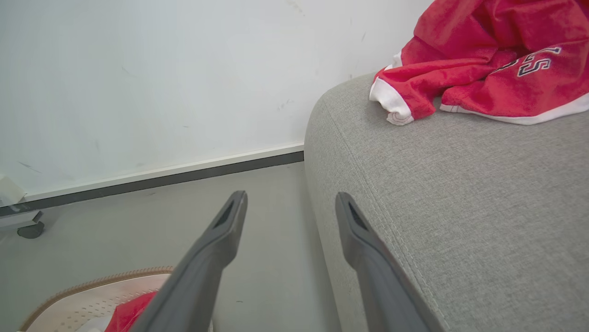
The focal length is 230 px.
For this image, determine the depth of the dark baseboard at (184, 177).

About 75.6 cm.

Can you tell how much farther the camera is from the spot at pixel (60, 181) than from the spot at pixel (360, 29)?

About 18.7 cm.

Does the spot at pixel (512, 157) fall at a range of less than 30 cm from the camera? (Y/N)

Y.

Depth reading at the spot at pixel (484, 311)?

About 12.1 cm.

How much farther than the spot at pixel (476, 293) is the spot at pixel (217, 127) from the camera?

About 52.9 cm.

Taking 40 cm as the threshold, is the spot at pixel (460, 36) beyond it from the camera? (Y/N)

N.

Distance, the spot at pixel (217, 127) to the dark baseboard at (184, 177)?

About 22.7 cm.

